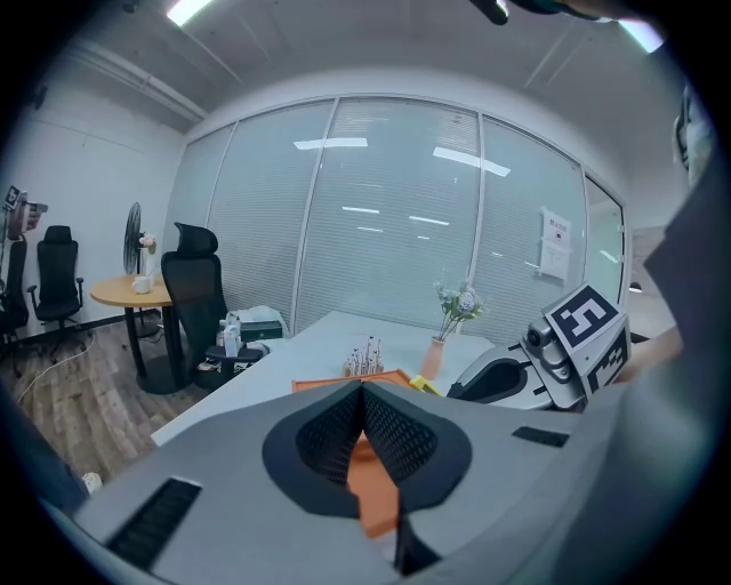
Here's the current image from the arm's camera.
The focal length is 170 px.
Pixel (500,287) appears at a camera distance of 95.4cm.
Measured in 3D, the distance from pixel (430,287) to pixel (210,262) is 138.4cm.
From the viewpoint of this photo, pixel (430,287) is 102.2cm away.
